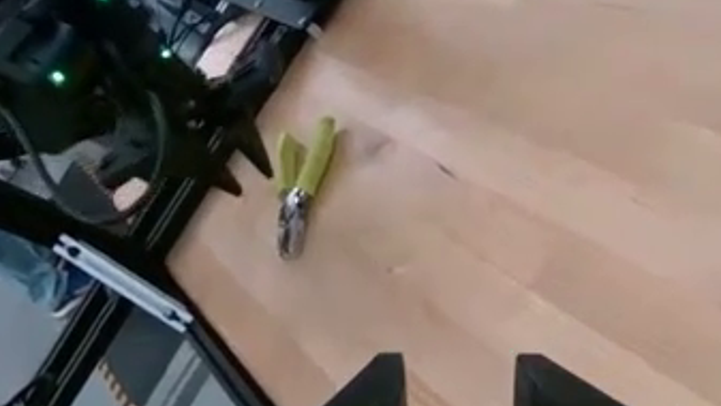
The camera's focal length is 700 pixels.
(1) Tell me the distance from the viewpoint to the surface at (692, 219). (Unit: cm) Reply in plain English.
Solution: From the viewpoint of this photo, the surface at (692, 219) is 40.1 centimeters away.
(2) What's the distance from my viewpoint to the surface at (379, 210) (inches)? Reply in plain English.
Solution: In this image, the depth of the surface at (379, 210) is roughly 22.9 inches.
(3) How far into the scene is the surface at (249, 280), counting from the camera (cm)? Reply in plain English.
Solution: From where the picture was taken, the surface at (249, 280) is about 65.7 centimeters away.
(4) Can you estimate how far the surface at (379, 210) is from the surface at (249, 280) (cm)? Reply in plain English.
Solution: In the real scene, the surface at (249, 280) and the surface at (379, 210) are separated by 15.8 centimeters, point to point.
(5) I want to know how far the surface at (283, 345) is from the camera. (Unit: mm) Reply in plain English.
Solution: The distance from the camera to the surface at (283, 345) is 588 millimeters.
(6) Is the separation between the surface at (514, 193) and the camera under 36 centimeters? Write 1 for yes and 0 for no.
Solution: 0
